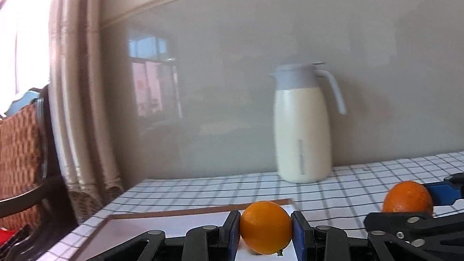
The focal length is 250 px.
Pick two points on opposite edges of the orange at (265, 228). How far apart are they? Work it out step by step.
Physical span ≈ 3.2 cm
Edges: (265, 255), (267, 201)
Span in pixels = sqrt((267 - 265)^2 + (255 - 201)^2) = 54 px
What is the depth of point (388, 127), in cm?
63.9
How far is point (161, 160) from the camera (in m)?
0.72
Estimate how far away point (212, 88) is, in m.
0.66
